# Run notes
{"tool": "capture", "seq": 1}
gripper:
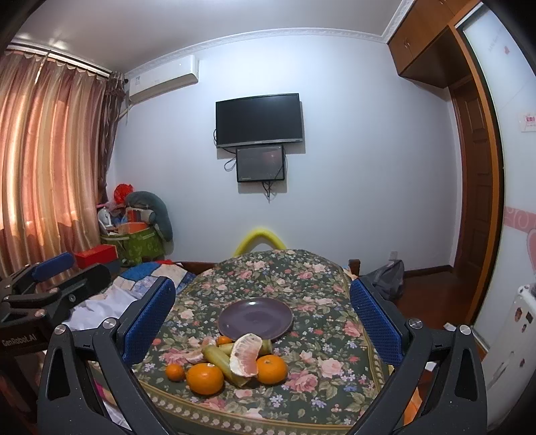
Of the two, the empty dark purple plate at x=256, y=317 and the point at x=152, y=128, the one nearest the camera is the empty dark purple plate at x=256, y=317.
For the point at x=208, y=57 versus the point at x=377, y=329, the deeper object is the point at x=208, y=57.
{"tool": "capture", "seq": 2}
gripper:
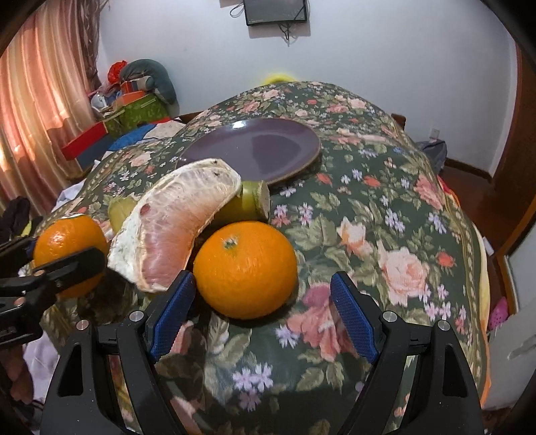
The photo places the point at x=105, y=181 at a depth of 0.26 meters.
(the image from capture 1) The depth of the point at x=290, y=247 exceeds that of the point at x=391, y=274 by 0.40 meters.
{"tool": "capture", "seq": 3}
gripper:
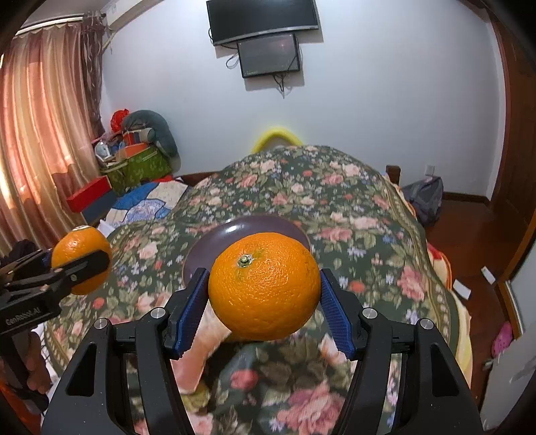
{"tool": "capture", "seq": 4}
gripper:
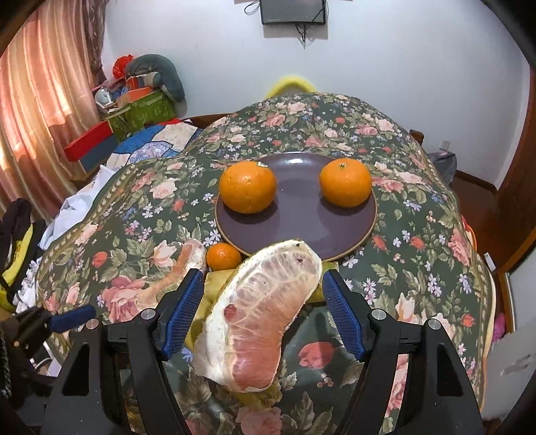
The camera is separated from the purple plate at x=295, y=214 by 0.24 meters.
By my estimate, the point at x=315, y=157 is 0.29 meters from the camera.
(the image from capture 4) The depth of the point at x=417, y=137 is 0.64 meters.
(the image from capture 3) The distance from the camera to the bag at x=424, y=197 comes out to 1.02 meters.
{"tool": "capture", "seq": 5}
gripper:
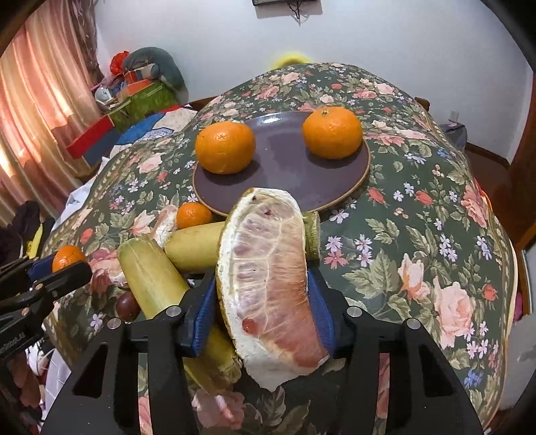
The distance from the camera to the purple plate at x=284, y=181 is 0.20 meters.
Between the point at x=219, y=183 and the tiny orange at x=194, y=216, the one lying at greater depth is the point at x=219, y=183.
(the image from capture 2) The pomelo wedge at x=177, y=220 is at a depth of 0.12 meters.
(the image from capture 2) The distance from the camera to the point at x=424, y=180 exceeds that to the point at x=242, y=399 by 0.13 meters.
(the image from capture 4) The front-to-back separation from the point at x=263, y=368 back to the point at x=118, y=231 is 0.13 meters.
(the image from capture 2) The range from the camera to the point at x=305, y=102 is 0.50 meters.
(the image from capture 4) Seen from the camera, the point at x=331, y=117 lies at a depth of 0.49 meters.
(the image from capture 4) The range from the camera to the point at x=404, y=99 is 0.98 meters.
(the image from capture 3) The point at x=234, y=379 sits 0.16 meters from the camera.
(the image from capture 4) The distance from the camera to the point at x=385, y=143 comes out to 0.39 meters.
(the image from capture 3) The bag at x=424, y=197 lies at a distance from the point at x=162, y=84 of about 2.11 meters.
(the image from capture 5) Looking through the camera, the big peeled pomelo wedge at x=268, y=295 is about 0.10 meters away.
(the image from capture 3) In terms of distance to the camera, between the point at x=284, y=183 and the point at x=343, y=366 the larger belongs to the point at x=284, y=183.
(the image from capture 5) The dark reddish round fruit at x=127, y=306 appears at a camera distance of 0.13 meters.
